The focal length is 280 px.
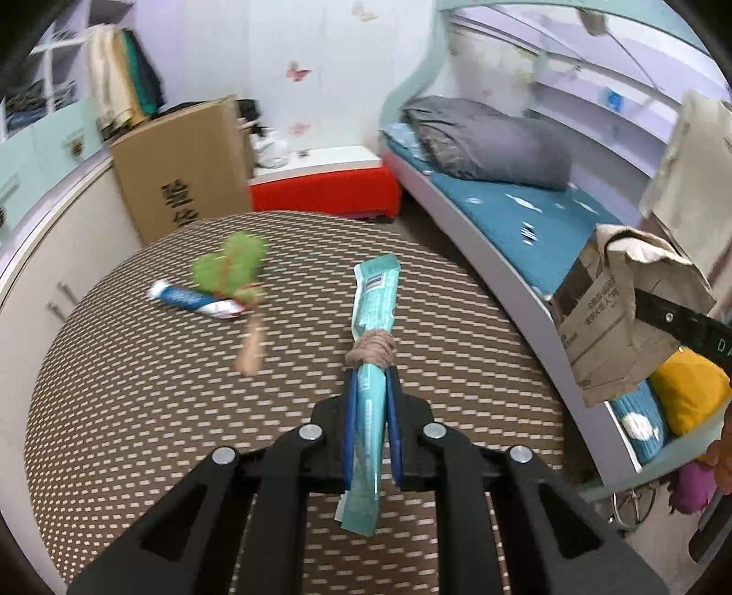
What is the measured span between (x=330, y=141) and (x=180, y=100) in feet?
2.988

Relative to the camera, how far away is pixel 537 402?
18.6cm

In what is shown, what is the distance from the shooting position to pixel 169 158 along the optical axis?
2.096 feet

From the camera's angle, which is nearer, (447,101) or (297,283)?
(297,283)

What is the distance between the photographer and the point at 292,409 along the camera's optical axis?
181 millimetres

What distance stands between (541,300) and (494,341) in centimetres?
58.1

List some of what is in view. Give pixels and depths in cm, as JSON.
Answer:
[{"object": "big cardboard box", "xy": [183, 170], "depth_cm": 69.4}, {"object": "red bench", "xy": [325, 190], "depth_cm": 129.4}, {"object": "stick", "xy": [231, 268], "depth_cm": 23.1}, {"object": "teal wrapper", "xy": [374, 298], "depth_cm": 15.3}, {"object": "round woven table", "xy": [137, 389], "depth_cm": 17.2}]

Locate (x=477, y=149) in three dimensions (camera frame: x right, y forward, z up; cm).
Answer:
(46.9, 101.9, 67.5)

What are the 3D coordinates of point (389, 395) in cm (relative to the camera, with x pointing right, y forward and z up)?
(0.7, 9.8, -3.2)

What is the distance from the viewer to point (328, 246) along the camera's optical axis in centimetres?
29.7

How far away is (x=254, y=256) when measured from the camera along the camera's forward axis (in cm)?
24.5

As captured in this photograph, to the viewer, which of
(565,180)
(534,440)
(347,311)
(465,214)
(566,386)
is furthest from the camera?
(565,180)

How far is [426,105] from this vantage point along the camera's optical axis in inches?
48.34

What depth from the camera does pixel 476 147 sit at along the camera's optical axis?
101.7 cm

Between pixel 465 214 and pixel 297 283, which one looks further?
pixel 465 214

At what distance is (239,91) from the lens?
1.019m

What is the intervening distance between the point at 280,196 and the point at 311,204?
169mm

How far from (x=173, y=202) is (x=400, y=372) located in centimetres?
98.0
